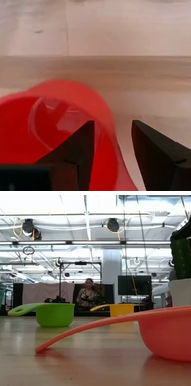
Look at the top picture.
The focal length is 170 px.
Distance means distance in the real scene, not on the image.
| spatial distance the spot at pixel (x=145, y=159) to the spot at pixel (x=128, y=127) | 7.0 cm. |
| distance the spot at pixel (x=85, y=89) to the spot at pixel (x=34, y=38) | 5.4 cm. |
| excess range of the spot at pixel (x=3, y=82) relative to the spot at pixel (x=145, y=159) | 6.8 cm. |
